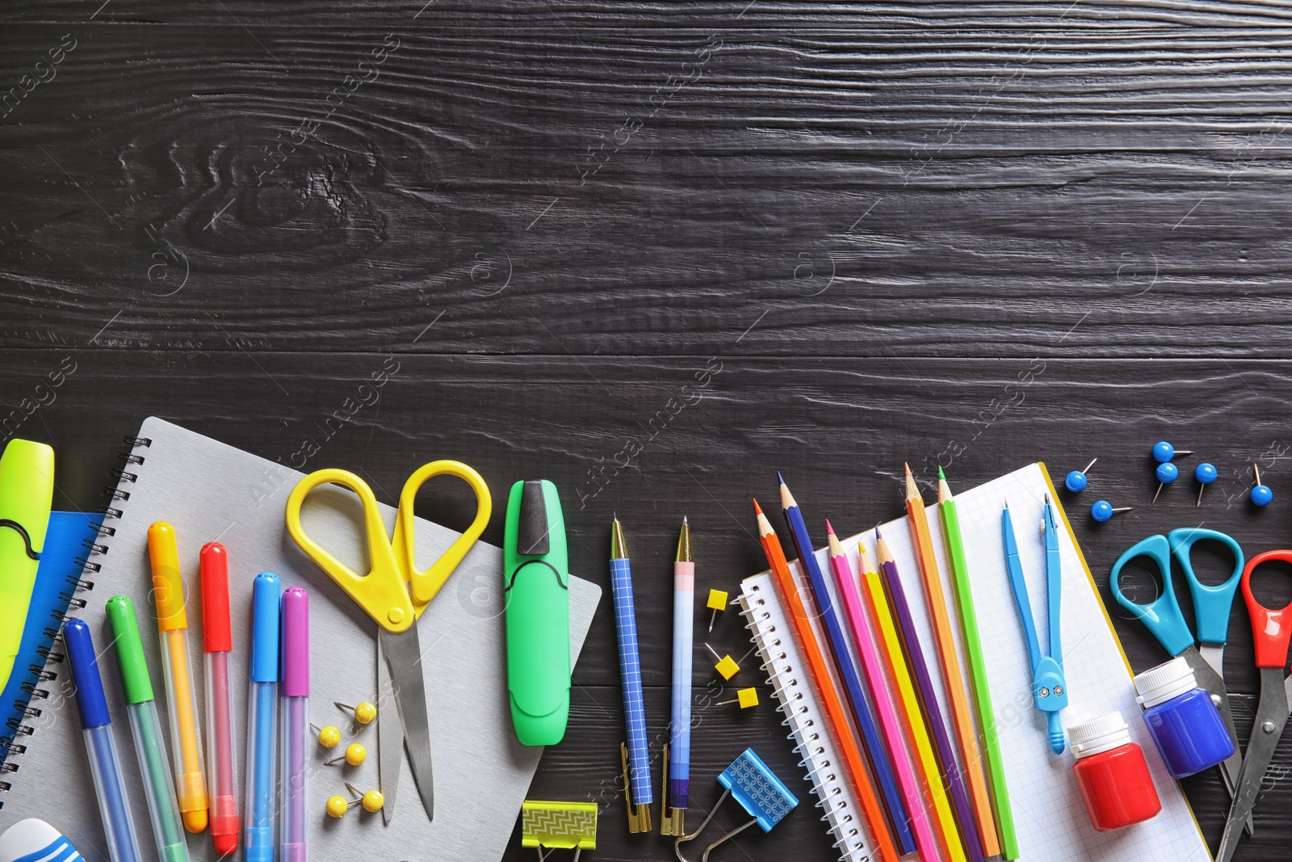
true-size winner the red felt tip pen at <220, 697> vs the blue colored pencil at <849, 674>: the blue colored pencil
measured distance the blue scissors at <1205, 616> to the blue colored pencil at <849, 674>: 16 cm
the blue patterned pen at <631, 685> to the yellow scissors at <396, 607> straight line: 11 cm
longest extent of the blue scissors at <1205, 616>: 13 cm
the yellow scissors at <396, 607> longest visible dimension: 15 cm
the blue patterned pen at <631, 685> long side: 14 cm
